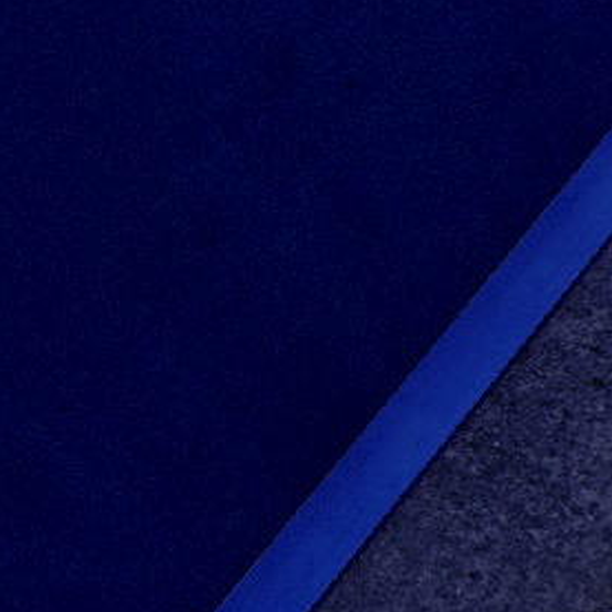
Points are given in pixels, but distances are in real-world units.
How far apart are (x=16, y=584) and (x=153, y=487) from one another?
789 mm

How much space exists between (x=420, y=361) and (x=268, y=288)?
1192 mm

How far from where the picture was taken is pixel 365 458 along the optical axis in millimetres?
3950

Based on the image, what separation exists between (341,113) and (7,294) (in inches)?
72.5

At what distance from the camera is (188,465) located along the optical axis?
11.3ft

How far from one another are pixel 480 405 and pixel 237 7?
226 centimetres

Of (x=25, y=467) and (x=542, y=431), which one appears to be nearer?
(x=25, y=467)

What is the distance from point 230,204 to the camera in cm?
337

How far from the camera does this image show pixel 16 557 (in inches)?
116

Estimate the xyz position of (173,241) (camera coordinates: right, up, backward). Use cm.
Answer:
(-62, 28, -322)

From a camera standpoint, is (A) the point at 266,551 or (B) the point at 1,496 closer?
(B) the point at 1,496

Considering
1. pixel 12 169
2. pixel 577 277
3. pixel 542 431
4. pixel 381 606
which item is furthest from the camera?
pixel 577 277

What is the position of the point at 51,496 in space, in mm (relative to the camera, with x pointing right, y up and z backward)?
(-1166, -872, -3018)

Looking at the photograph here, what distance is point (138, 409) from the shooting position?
322cm

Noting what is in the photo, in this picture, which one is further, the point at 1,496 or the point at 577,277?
the point at 577,277

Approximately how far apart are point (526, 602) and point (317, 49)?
2614mm

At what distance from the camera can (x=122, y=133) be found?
3.01 metres

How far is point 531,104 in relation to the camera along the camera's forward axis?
14.6 feet

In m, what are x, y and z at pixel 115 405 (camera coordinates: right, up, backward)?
(-0.89, -0.47, -3.15)

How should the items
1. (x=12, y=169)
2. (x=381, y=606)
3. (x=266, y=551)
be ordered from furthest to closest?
(x=266, y=551)
(x=381, y=606)
(x=12, y=169)

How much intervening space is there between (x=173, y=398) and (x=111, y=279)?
0.66m

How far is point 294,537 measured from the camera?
378cm

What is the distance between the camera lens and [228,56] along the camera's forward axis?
3.27 metres
